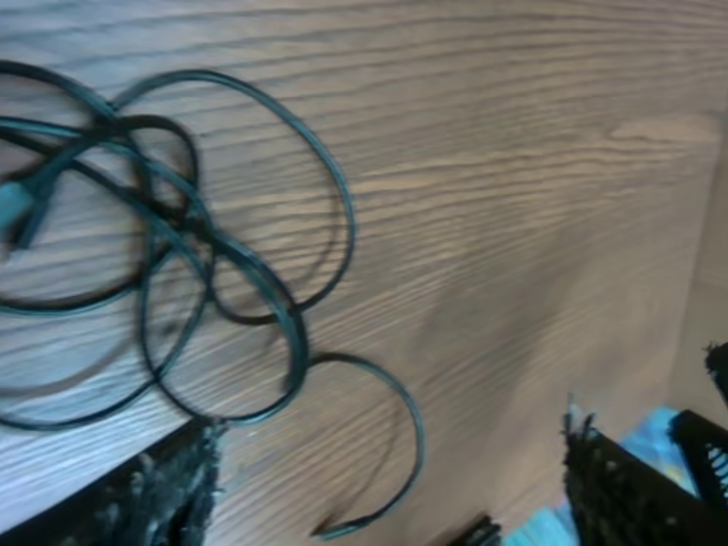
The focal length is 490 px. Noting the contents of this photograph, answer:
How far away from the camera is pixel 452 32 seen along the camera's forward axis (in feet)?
0.988

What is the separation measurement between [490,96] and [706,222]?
17.96 inches

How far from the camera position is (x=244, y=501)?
1.025 feet

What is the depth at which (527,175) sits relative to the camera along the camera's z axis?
380mm

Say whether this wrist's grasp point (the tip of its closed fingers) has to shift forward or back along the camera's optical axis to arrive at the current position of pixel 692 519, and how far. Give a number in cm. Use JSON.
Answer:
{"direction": "back", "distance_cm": 3.8}

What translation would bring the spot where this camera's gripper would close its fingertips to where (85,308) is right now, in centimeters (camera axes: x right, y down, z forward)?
(-12.9, -1.8, 13.2)

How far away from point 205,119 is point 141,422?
0.512 ft

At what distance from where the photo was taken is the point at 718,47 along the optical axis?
0.504m

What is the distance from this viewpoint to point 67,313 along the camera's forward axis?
224 mm

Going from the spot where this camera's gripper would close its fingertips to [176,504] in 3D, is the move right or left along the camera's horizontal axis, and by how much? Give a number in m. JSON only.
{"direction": "left", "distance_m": 0.036}

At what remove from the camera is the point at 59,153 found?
0.679ft

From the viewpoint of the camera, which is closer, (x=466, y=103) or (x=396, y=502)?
(x=466, y=103)

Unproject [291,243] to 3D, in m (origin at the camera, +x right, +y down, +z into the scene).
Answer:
(-0.040, -0.017, 0.280)

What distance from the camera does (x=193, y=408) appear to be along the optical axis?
27.4cm

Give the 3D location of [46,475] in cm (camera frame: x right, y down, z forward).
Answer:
(-14.9, 9.6, 24.2)

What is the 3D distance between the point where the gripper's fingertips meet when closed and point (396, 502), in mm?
340

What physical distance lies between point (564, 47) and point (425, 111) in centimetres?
14.6

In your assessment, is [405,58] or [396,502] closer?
[405,58]

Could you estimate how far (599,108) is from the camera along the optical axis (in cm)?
41.0

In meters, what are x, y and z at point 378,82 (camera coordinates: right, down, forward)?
(0.009, -0.109, 0.282)

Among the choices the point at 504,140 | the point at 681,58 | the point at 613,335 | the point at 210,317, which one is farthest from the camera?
the point at 613,335

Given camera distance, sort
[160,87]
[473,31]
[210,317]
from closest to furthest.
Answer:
[160,87], [210,317], [473,31]

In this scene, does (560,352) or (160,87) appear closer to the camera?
(160,87)

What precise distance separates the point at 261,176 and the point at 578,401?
0.454 metres

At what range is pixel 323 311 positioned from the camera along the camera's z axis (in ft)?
1.004

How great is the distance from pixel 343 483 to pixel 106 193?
0.826ft

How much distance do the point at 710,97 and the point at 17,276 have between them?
25.58 inches
